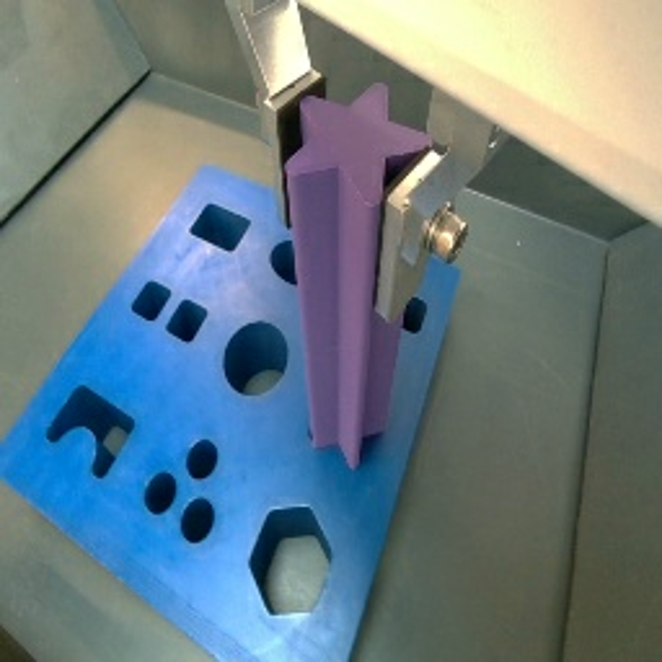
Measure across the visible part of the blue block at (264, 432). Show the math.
Real size ≈ 22.7 cm
Endpoints: (70, 349), (396, 489)
Size in the image = √((396 - 70)² + (489 - 349)²) = 355 px
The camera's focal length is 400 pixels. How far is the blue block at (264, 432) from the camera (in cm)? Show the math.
Distance = focal length × real size / size in the image = 400 × 22.7 / 355 = 25.6 cm
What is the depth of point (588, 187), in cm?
34.9
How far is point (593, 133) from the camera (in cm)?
6.3
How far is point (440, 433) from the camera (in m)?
0.29
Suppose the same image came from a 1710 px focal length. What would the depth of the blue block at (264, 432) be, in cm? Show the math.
Distance = focal length × real size / size in the image = 1710 × 22.7 / 355 = 109.3 cm
